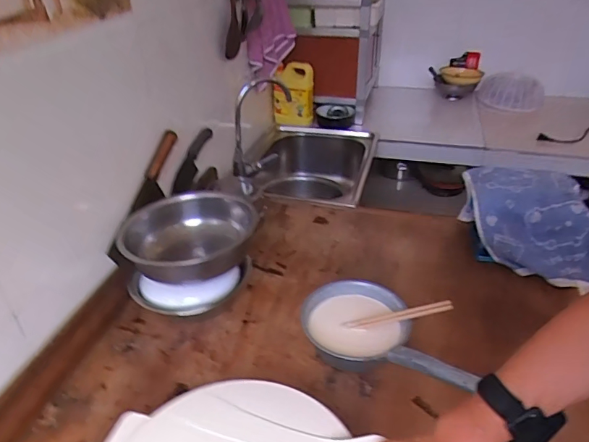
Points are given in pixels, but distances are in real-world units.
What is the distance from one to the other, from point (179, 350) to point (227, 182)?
18.11 inches

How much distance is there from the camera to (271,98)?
1.61 m

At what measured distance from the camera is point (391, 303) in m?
0.82

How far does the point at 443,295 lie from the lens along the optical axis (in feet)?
3.04

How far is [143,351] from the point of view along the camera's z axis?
803 millimetres

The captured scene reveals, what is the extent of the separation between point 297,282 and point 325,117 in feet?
2.89

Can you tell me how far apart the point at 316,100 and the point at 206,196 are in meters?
0.86

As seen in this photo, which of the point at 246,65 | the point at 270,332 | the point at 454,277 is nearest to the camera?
the point at 270,332

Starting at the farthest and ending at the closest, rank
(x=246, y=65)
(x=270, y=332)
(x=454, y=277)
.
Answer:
(x=246, y=65)
(x=454, y=277)
(x=270, y=332)

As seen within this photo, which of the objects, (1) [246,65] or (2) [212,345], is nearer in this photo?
(2) [212,345]

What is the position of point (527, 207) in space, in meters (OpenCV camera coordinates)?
(0.470, -0.027, 0.935)

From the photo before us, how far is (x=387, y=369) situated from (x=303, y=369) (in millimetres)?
136

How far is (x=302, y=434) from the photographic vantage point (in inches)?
21.68

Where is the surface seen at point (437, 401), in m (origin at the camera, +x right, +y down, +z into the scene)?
(0.219, 0.275, 0.708)

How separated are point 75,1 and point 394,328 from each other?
0.71 metres

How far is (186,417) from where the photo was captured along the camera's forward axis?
56.8 centimetres

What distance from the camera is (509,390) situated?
428 millimetres

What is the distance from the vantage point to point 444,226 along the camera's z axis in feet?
3.58

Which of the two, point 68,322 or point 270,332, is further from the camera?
point 270,332

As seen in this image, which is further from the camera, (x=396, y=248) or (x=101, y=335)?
(x=396, y=248)

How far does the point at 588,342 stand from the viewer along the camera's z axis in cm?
40.2

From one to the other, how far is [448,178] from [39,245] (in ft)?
4.84

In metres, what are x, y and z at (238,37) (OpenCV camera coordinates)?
(-0.148, -0.483, 1.218)
